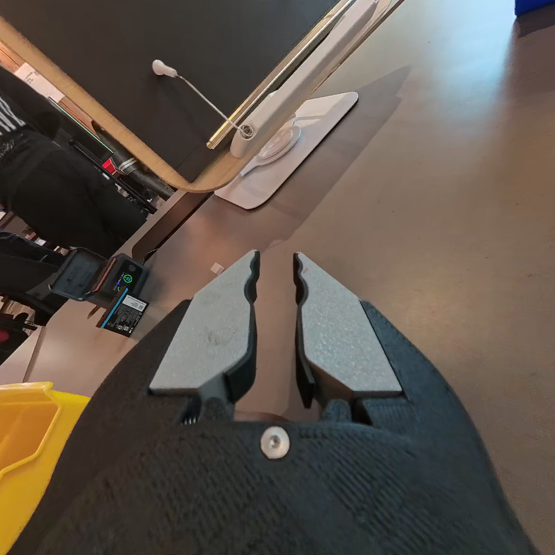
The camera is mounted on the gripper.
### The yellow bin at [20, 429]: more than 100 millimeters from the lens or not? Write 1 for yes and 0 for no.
1

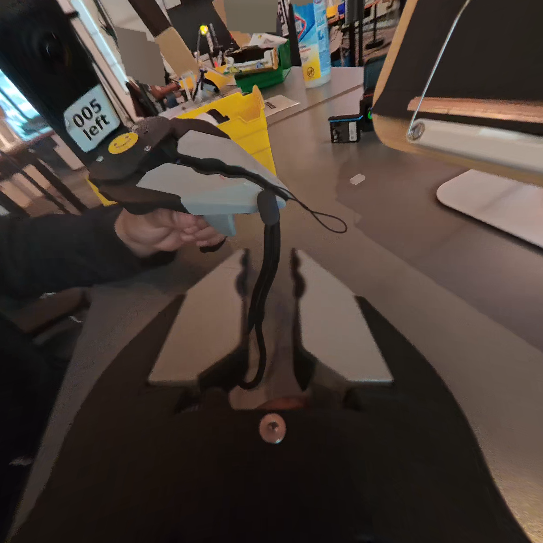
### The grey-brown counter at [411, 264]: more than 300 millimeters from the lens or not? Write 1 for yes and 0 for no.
0

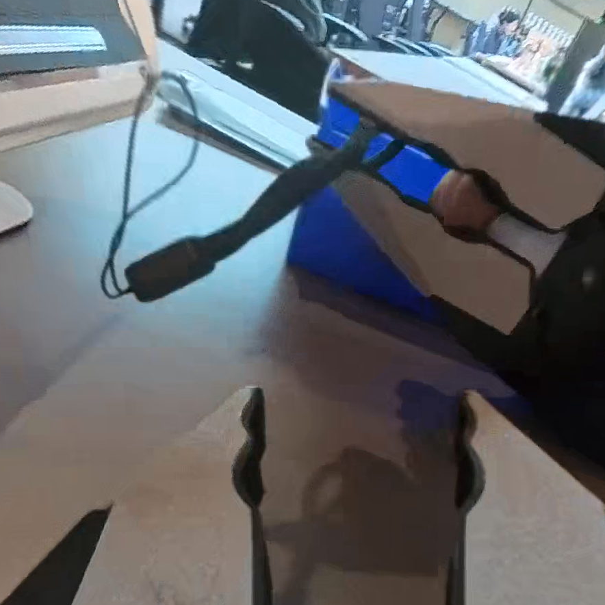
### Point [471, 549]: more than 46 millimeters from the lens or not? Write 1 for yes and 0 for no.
1

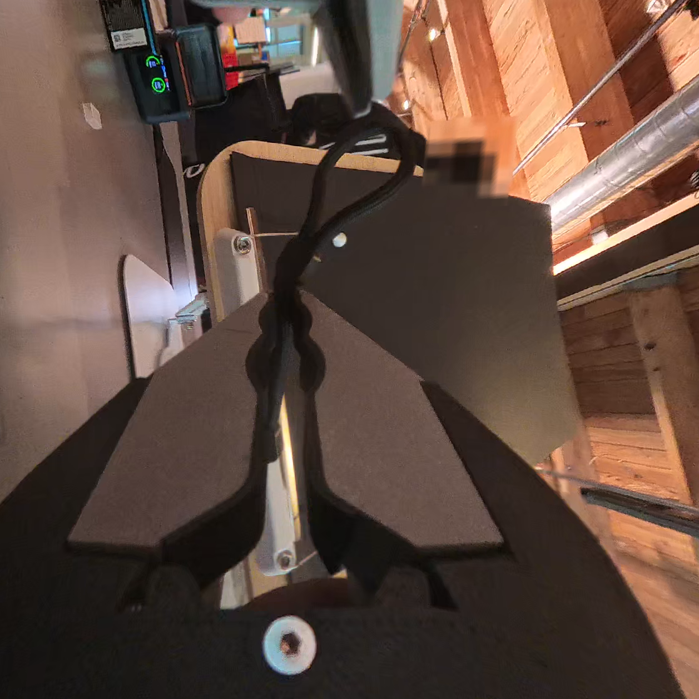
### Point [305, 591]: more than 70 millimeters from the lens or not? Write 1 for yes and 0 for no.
1

